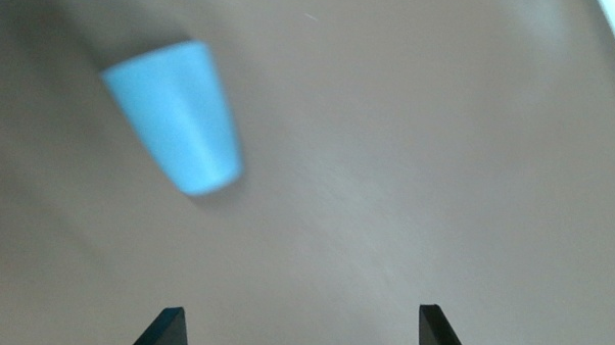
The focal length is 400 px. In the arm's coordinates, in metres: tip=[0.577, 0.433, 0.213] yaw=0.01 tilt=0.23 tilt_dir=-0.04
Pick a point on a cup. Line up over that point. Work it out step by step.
Cup: at (179, 131)
Spot straight below the gripper: (263, 204)
Offset right in the picture ≈ -0.067 m
Offset up in the picture ≈ 0.071 m
Picture right, in the arm's axes = (cos(yaw), sin(yaw)) = (cos(0.01), sin(0.01)) = (1.000, 0.010)
Picture up, in the arm's axes = (-sin(yaw), cos(yaw)) = (-0.010, 1.000)
Move = offset right · picture right + offset up · picture up = -0.067 · (1.000, 0.010) + 0.071 · (-0.010, 1.000) = (-0.068, 0.070) m
New position = tip + move = (0.577, 0.433) + (-0.068, 0.070) = (0.509, 0.503) m
Distance to move = √((-0.068)² + 0.070²) = 0.098 m
Lined up to begin with (within 0.02 m)? 0.098 ≥ 0.02, so no
